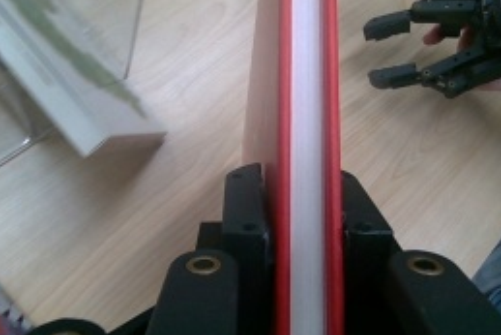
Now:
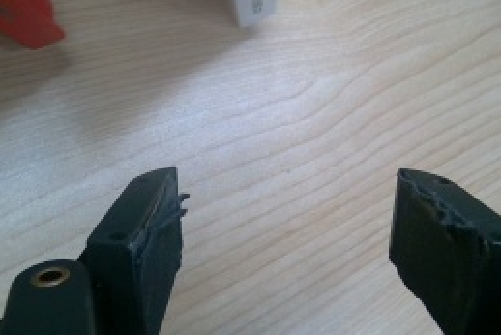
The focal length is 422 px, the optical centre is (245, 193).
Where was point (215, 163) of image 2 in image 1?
[158, 217]
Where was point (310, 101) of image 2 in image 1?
[198, 168]
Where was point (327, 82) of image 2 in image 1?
[205, 154]
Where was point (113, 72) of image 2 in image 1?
[99, 191]
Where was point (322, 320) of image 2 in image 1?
hidden
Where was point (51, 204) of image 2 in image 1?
[92, 258]
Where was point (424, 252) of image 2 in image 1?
on the gripper
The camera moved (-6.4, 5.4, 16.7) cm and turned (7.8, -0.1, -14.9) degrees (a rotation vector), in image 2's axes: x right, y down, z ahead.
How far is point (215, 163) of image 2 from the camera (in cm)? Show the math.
Match in image 1: (158, 217)
Lens distortion: small
Without the rotation = (158, 217) rotated by (-7.8, 0.1, 14.9) degrees = (147, 251)
Parallax in y = 251 - 163 = 88 px
Pixels from centre = 251 - 193 = 58 px
Depth = (focal length * move down - pixels from centre * move ahead) / parallax = (422 * 5.4 - 58 * 16.7) / 88 = (2278.8 - 968.6) / 88 = 1310.2 / 88 = 14.9 cm
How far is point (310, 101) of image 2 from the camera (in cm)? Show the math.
Match in image 1: (198, 168)
Lens distortion: small
Without the rotation = (198, 168) rotated by (-7.8, 0.1, 14.9) degrees = (199, 214)
Parallax in y = 214 - 101 = 113 px
Pixels from centre = 214 - 193 = 21 px
Depth = (focal length * move down - pixels from centre * move ahead) / parallax = (422 * 5.4 - 21 * 16.7) / 113 = (2278.8 - 350.7) / 113 = 1928.1 / 113 = 17.1 cm
